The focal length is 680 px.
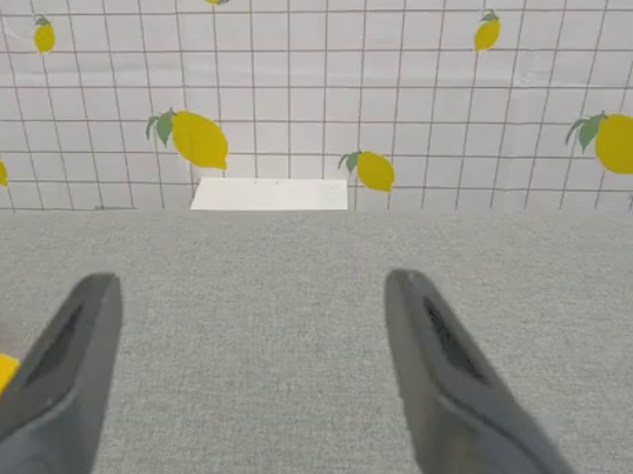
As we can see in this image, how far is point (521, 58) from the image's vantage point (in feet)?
3.004

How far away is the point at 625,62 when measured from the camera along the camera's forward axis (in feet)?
3.015

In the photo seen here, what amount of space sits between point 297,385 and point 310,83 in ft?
2.209

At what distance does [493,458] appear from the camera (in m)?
0.079

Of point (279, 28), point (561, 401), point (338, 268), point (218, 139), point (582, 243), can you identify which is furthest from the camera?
point (218, 139)

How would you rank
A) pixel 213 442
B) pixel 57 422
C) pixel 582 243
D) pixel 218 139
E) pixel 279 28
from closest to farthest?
pixel 57 422 → pixel 213 442 → pixel 582 243 → pixel 279 28 → pixel 218 139

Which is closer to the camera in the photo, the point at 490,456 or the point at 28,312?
the point at 490,456

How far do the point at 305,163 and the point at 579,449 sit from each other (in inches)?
29.11

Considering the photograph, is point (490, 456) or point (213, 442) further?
point (213, 442)

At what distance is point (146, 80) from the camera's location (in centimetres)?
92.2

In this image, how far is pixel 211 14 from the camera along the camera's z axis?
0.878 meters

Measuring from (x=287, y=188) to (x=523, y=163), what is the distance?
331 mm

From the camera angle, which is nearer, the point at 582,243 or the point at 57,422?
the point at 57,422

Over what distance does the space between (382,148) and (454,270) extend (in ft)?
1.946

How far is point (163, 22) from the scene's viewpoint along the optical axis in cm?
88.2

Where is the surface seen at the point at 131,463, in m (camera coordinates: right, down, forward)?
(-0.078, 0.096, 0.276)

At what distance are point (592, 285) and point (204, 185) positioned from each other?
67.9cm

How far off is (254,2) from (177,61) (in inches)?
5.21

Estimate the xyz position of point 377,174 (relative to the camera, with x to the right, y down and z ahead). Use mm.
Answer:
(82, -93, 1001)

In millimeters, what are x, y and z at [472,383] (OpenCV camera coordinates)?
(19, 19, 89)

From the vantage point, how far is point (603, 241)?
44.5 cm

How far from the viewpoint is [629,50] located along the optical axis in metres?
0.911

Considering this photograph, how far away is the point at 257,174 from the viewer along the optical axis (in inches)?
39.39
